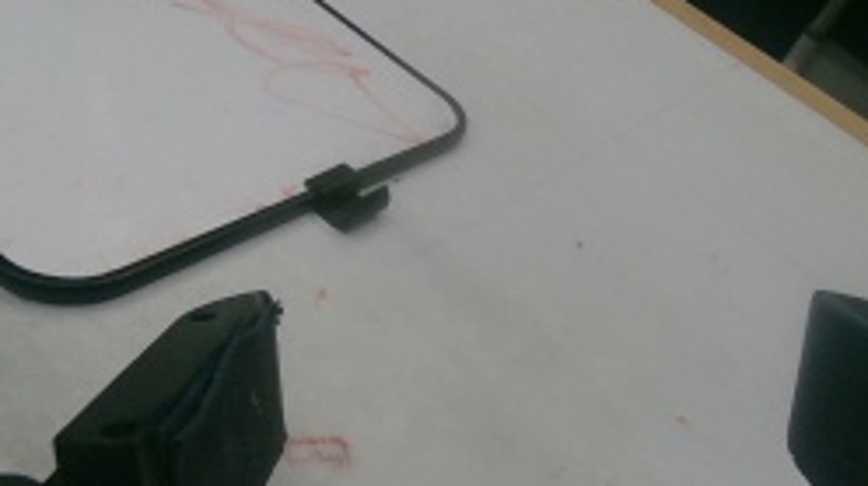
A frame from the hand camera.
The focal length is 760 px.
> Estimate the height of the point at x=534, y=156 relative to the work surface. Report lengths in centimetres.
0.0 cm
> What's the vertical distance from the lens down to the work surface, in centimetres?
14.3 cm
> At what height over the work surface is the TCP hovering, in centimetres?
6.5 cm
